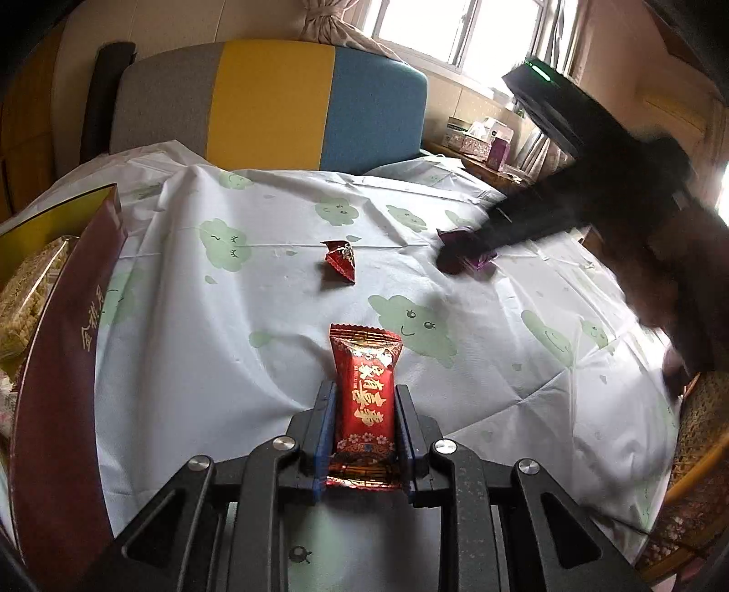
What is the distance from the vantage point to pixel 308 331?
15.0 cm

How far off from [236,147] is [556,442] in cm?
96.5

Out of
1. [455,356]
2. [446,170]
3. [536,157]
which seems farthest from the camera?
[536,157]

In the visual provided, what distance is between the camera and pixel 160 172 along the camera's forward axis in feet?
1.093

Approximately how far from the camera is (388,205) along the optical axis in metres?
0.334

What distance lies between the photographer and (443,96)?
1.022 meters

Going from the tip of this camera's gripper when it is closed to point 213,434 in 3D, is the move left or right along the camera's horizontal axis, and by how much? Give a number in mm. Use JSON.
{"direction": "left", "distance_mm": 58}

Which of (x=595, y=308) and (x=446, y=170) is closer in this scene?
(x=595, y=308)

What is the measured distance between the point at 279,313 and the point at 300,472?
0.100 metres

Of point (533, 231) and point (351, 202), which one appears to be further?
point (351, 202)

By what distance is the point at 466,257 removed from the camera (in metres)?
0.256

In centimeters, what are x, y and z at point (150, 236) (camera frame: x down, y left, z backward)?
(-6.9, 17.9, -17.9)

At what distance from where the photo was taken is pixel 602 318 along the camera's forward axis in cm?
27.2

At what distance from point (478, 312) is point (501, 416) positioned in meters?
0.093

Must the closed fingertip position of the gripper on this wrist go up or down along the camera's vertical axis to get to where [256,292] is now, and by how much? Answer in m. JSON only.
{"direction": "up", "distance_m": 0.050}

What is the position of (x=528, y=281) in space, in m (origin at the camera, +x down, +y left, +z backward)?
(-0.042, -0.193, -0.281)

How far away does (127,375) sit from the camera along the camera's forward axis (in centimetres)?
10.2

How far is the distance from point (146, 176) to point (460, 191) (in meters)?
0.760

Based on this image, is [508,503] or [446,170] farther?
[446,170]

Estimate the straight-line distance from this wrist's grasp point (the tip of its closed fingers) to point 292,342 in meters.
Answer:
0.043

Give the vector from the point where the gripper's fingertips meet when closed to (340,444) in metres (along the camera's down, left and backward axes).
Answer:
(0.012, 0.008, 0.035)

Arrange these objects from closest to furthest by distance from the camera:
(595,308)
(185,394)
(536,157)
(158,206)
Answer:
(185,394)
(158,206)
(595,308)
(536,157)

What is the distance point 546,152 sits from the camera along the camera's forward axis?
3.826 ft

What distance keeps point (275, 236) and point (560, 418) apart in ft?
0.822

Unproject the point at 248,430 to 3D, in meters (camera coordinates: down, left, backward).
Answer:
(0.045, 0.046, -0.100)

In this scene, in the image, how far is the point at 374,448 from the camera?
0.311ft

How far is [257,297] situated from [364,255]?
0.099m
